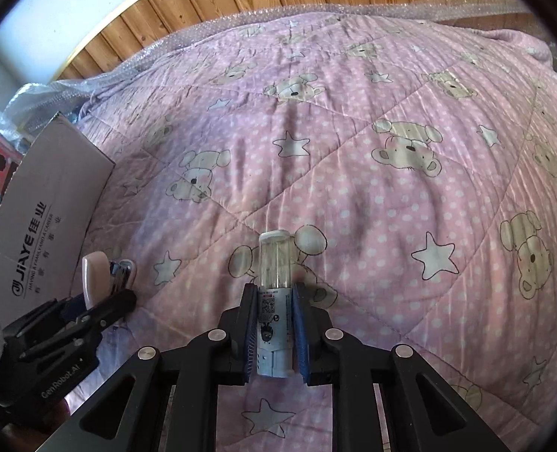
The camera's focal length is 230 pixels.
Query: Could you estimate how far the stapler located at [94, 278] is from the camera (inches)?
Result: Approximately 4.9 in
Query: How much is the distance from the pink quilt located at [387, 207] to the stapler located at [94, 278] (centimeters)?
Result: Approximately 20.6 cm
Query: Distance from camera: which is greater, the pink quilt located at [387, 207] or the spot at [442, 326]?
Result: The pink quilt located at [387, 207]
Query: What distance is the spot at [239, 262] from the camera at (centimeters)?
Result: Approximately 14.0 cm
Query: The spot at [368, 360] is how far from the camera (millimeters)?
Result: Approximately 62 mm
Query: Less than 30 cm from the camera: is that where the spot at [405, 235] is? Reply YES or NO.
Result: YES
